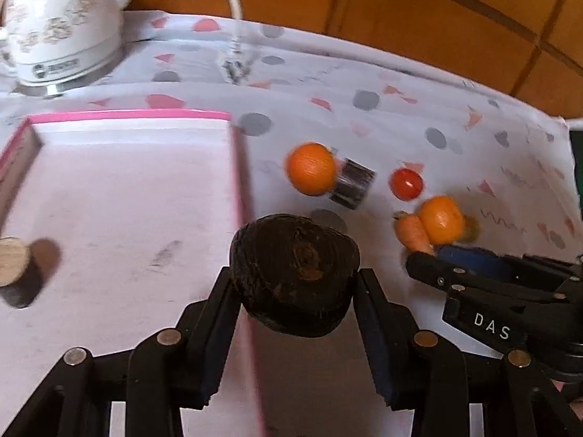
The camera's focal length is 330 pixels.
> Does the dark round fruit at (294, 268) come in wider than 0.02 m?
yes
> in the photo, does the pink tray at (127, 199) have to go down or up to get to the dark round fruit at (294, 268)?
down
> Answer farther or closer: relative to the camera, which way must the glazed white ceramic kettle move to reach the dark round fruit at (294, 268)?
closer
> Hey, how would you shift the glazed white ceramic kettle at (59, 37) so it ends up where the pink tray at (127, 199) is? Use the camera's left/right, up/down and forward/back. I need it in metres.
right 0.119 m, then down 0.159 m, then back 0.029 m
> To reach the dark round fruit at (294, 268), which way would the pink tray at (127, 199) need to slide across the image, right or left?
right
